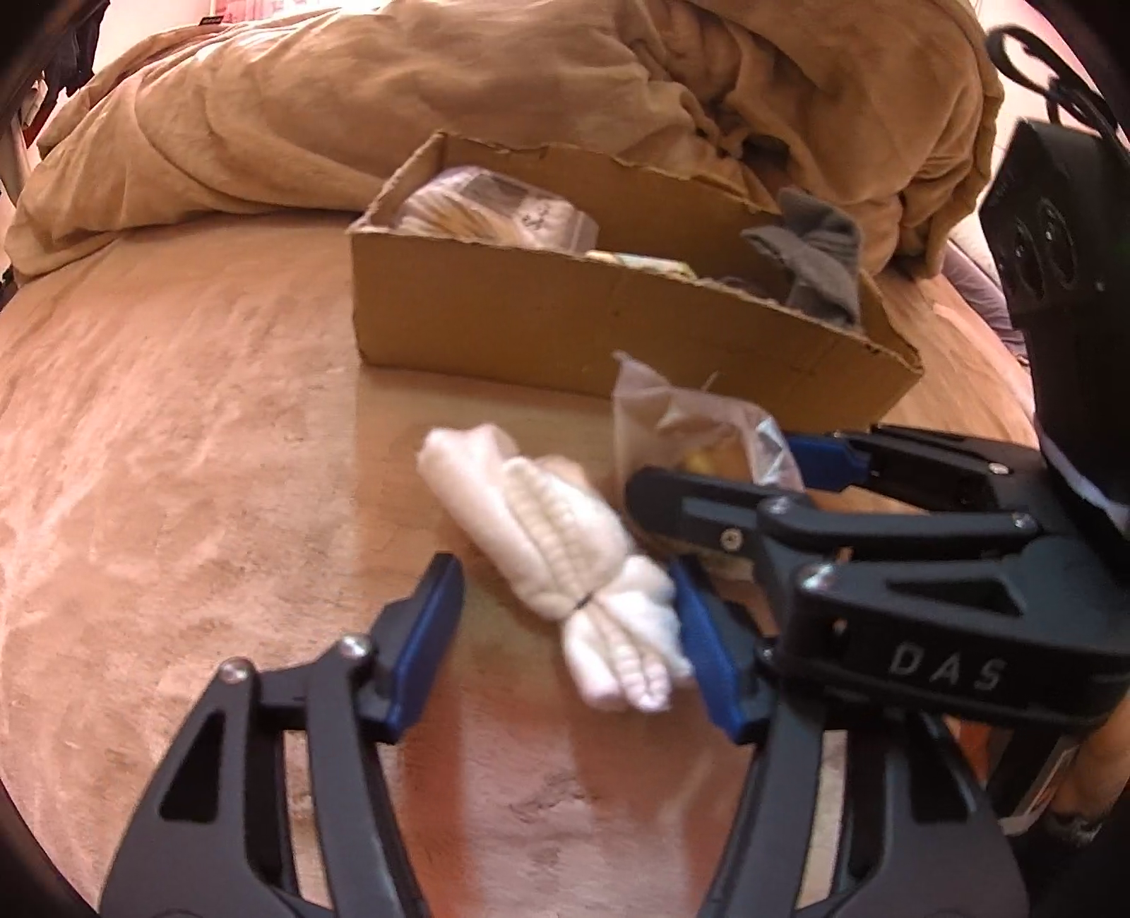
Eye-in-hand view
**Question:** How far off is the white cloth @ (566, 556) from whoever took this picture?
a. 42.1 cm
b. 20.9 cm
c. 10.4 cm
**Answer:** c. 10.4 cm

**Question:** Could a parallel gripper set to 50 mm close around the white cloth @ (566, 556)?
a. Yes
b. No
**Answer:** a. Yes

